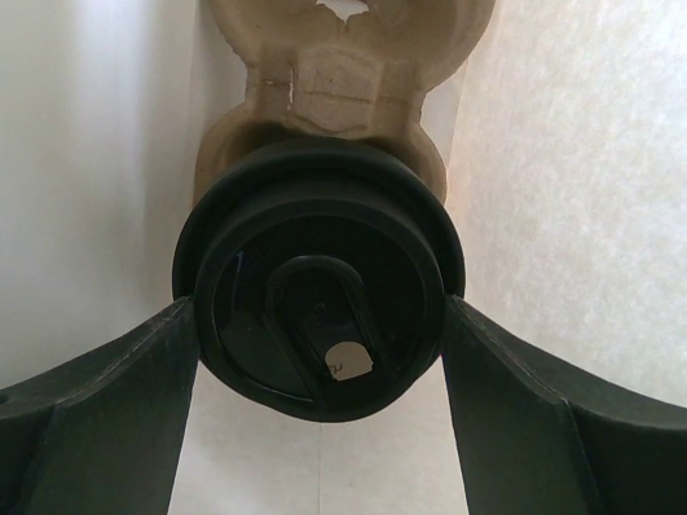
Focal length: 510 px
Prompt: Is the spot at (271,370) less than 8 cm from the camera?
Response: No.

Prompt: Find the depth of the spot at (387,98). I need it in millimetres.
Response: Depth: 157 mm.

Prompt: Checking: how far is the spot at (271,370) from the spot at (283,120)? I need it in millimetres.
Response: I get 76 mm.

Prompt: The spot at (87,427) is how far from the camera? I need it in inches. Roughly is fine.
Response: The camera is 3 in from the spot at (87,427).

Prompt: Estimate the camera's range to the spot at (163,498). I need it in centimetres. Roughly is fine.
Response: It's roughly 11 cm from the lens.

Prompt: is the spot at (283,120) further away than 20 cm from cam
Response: No.

